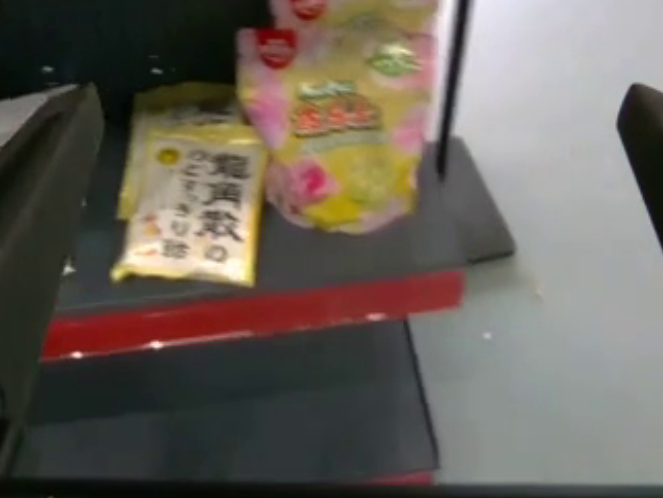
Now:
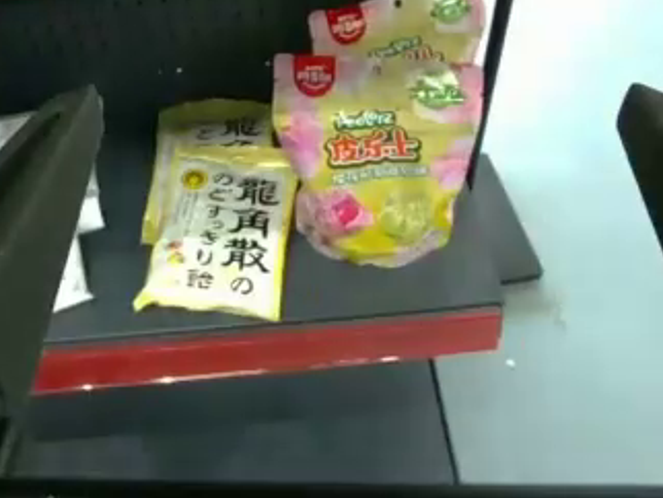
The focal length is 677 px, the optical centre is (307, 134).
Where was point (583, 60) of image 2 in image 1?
[554, 45]
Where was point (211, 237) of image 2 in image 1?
[185, 210]
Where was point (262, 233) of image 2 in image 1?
[234, 204]
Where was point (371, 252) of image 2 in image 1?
[339, 218]
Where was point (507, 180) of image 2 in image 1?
[481, 164]
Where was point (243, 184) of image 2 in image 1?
[216, 160]
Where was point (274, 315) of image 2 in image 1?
[248, 281]
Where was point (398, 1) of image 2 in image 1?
out of view
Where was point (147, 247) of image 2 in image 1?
[123, 222]
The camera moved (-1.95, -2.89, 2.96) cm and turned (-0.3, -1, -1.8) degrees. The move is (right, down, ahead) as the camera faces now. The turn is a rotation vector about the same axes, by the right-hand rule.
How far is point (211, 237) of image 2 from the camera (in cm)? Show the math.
Same point in image 1: (185, 210)
Lens distortion: small
Corrected for the turn = (185, 210) rotated by (0.3, 1, 1.8) degrees = (195, 203)
Parallax in y = 203 - 237 = -34 px
Pixels from centre = 203 - 134 = 69 px
Depth = (focal length * move down - pixels from centre * move ahead) / parallax = (677 * (-2.89) - 69 * 2.96) / (-34) = (-1956.53 - 204.24) / (-34) = -2160.77 / (-34) = 63.6 cm
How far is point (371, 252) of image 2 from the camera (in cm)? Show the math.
Same point in image 1: (339, 218)
Lens distortion: small
Corrected for the turn = (339, 218) rotated by (0.3, 1, 1.8) degrees = (348, 216)
Parallax in y = 216 - 252 = -36 px
Pixels from centre = 216 - 134 = 82 px
Depth = (focal length * move down - pixels from centre * move ahead) / parallax = (677 * (-2.89) - 82 * 2.96) / (-36) = (-1956.53 - 242.72) / (-36) = -2199.25 / (-36) = 61.1 cm
